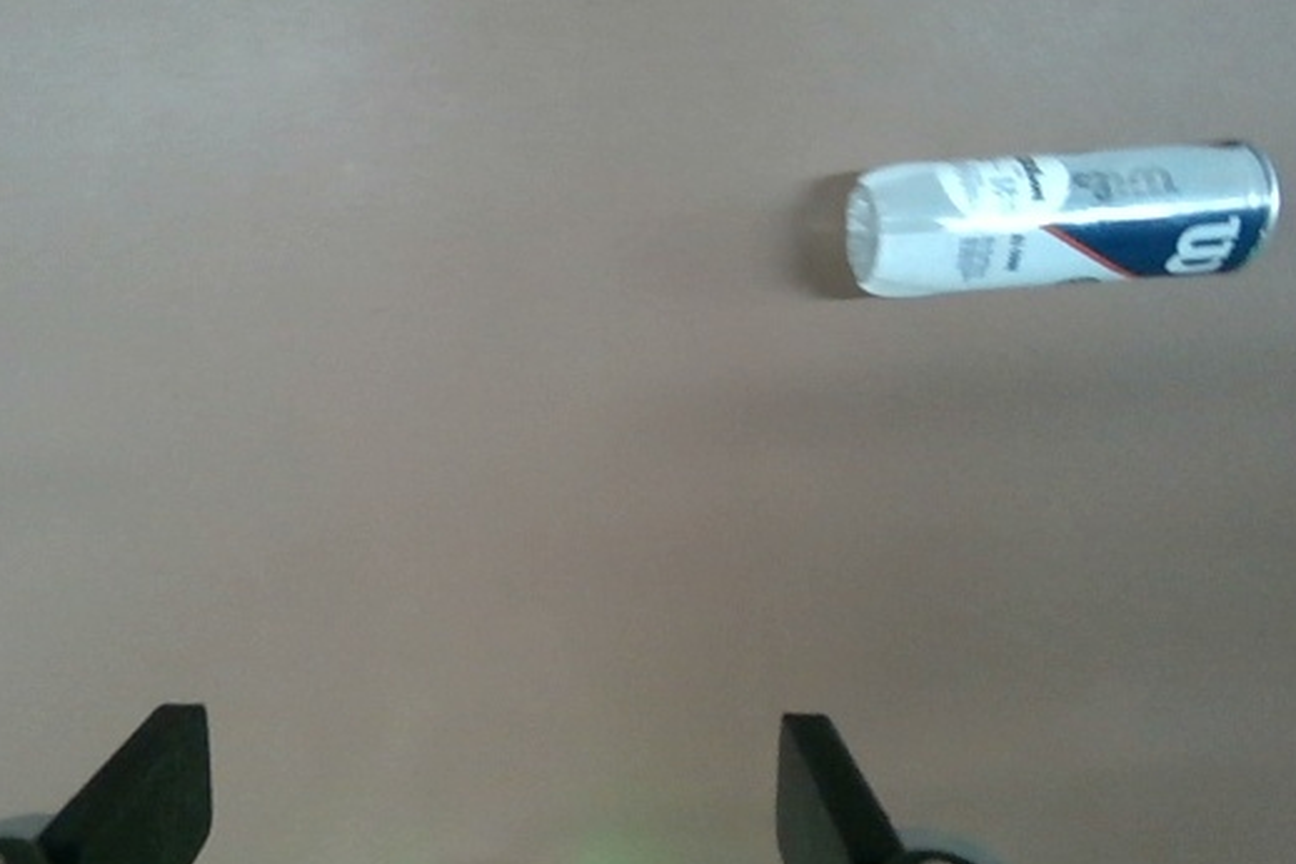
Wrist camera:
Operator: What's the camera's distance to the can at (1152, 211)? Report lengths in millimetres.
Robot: 512 mm from the camera.
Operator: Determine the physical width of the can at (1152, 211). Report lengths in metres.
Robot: Probably around 0.07 m.
